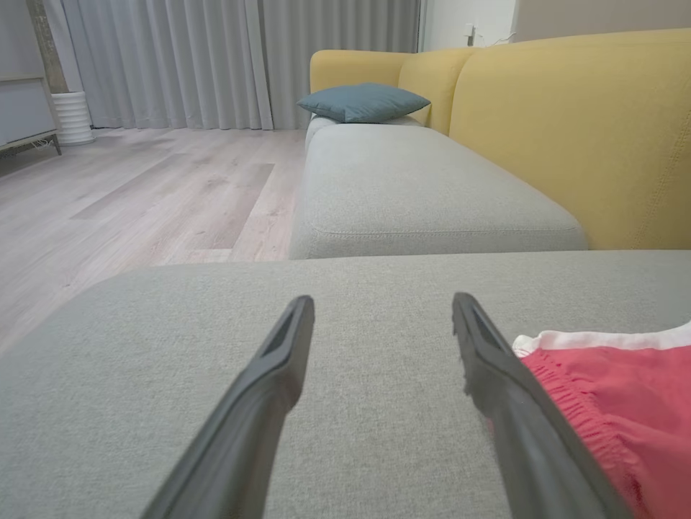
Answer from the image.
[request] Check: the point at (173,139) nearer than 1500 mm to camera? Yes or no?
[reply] no
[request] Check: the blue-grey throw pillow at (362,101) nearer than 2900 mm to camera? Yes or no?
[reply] yes
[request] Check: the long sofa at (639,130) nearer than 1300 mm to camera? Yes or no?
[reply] yes
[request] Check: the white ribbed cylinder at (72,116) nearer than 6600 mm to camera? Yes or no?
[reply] yes
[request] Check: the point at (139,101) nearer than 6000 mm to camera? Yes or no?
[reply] yes
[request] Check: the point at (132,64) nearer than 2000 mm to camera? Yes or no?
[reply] no
